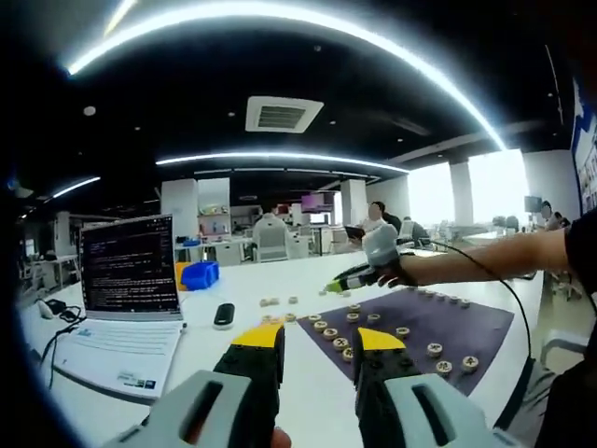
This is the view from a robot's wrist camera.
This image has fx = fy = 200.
### So how far away from us is pixel column 389, row 99 in this picture?
a: 0.5 m
b: 1.0 m
c: 0.2 m
d: 2.1 m
d

### Roughly how much farther back than pixel column 395, row 238 is pixel column 290, row 102?
a: 1.6 m
b: 0.8 m
a

### In this image, is pixel column 437, row 163 over 2 m away from the camera?
a: No
b: Yes
b

### Any idea how far pixel column 437, row 163 is from pixel column 200, row 171?
a: 10.5 m
b: 6.5 m
c: 2.5 m
d: 4.0 m
b

### Find the real distance, not the image one, between pixel column 395, row 238 and pixel column 171, row 255.
a: 0.2 m
b: 0.3 m
c: 0.5 m
c

### distance pixel column 290, row 102 and pixel column 356, row 140
a: 2.1 m
b: 1.2 m
a

### How far does pixel column 200, row 171 lie from the point of view of this shot?
a: 9.7 m
b: 4.4 m
b

### Estimate how far from the lens pixel column 356, row 140 is.
a: 1.7 m
b: 3.7 m
b

